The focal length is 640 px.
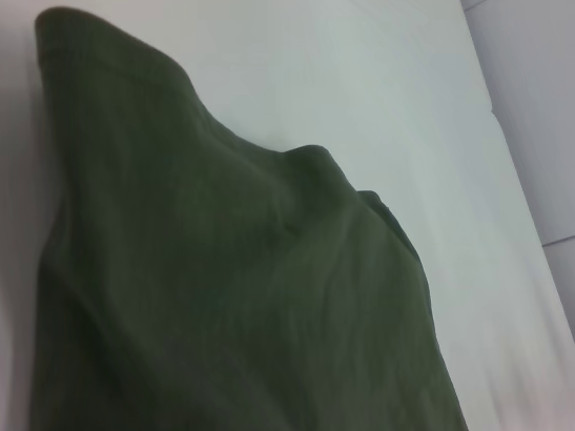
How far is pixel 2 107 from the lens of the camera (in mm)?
232

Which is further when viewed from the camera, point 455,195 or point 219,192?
point 455,195

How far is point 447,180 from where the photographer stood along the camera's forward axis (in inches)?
24.98

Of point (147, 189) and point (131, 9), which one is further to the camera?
point (131, 9)

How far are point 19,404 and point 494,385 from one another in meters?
0.44

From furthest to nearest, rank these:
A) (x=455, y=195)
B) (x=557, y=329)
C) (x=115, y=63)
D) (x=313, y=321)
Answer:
(x=557, y=329)
(x=455, y=195)
(x=313, y=321)
(x=115, y=63)

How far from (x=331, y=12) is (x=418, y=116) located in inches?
5.93

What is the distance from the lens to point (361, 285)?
1.071 feet

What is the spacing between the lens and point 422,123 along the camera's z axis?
63.0cm

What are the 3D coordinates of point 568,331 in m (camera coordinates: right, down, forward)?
(0.358, 0.148, 0.825)

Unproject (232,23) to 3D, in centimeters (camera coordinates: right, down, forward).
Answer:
(-3.3, -11.7, 39.0)

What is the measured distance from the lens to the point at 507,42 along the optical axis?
94.8 centimetres

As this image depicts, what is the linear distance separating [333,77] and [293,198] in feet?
0.69

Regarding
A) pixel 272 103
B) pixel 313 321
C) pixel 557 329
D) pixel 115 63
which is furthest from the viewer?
pixel 557 329

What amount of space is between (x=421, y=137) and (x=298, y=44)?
0.20 meters

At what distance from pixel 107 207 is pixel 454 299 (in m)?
0.39

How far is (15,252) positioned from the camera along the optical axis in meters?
0.22

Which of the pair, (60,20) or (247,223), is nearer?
(60,20)

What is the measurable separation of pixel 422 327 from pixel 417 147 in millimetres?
269

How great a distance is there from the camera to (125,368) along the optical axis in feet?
0.67

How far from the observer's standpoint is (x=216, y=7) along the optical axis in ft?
1.25

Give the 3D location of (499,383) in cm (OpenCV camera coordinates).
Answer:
(18.2, 14.4, 55.6)

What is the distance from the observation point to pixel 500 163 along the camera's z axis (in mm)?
844
